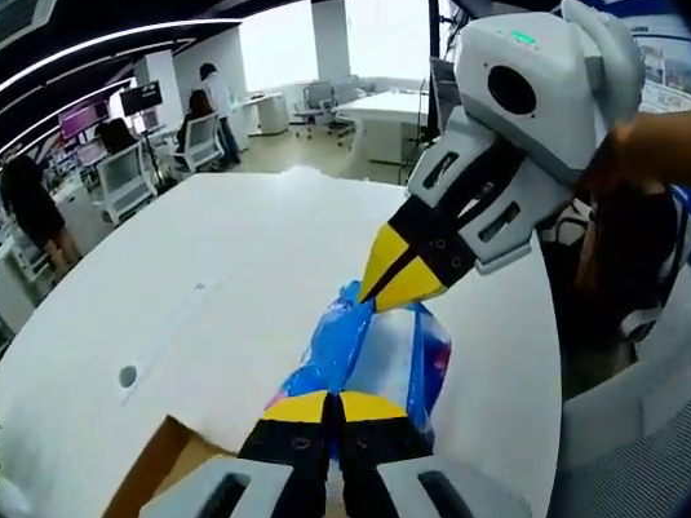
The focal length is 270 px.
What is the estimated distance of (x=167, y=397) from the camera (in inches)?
11.04

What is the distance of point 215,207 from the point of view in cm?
69.8

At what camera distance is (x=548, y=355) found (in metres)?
0.30

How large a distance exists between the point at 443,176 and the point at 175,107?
6557 millimetres

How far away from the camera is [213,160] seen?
8.871 feet

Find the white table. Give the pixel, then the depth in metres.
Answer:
(222, 299), 0.423 metres

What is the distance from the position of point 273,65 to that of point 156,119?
8.562ft

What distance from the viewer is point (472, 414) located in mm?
256

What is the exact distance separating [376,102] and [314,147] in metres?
1.59

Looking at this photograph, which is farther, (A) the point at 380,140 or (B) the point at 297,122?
(B) the point at 297,122

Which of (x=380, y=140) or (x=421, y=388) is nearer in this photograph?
(x=421, y=388)

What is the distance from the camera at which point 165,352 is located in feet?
1.11

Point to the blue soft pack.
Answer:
(377, 357)

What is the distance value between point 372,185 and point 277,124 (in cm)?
446.1

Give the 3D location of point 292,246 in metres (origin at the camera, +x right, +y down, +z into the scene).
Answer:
(-0.102, -0.025, 0.523)

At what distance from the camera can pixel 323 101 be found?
12.786 feet

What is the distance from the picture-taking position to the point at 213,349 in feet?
1.13

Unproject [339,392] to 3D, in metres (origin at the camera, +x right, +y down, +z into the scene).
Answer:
(-0.003, 0.061, 0.114)

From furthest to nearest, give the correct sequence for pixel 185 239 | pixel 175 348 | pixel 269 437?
pixel 185 239 → pixel 175 348 → pixel 269 437
